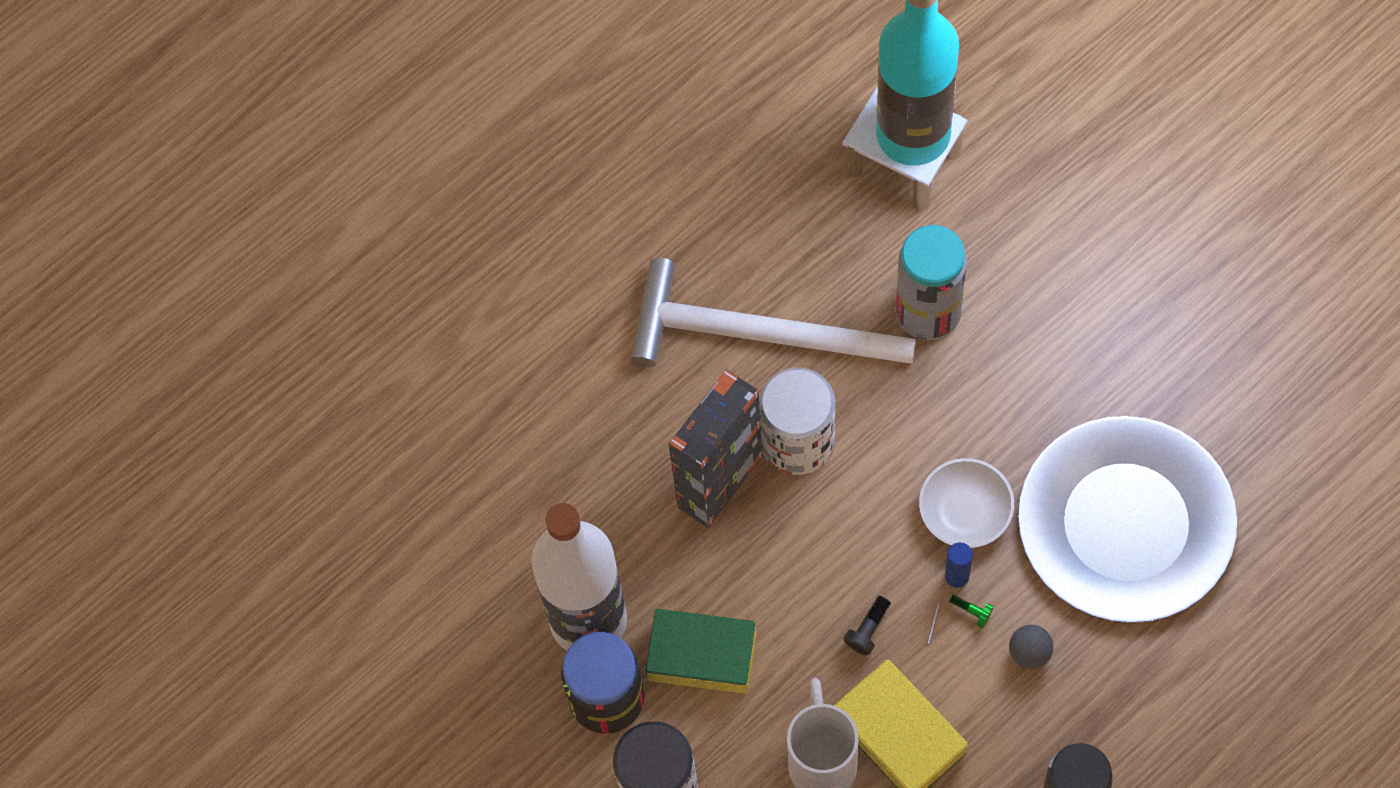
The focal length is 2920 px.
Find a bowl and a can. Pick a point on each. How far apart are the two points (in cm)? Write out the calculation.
Bowl: pixel (966, 502), depth ≈ 288.1 cm
Can: pixel (797, 420), depth ≈ 280.6 cm
Difference across the image ≈ 18.8 cm
Depth difference = 288.1 − 280.6 = 7.5 cm
Total distance = √(difference across the image² + depth difference²) = √(18.8² + 7.5²) = 20.2 cm
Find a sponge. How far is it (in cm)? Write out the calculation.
Pixel: (701, 651)
Edges: (649, 644), (752, 657)
Span in the image = √((752 − 649)² + (657 − 644)²) = 104 px
True span ≈ 10.0 cm
Depth = focal length × true span / span in the image = 2920 × 10.0 / 104 = 280.8 cm
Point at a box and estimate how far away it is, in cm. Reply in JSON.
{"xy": [716, 448], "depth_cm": 273.0}
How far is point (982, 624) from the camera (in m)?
2.822
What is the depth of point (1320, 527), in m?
2.861
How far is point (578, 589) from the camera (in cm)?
266.2
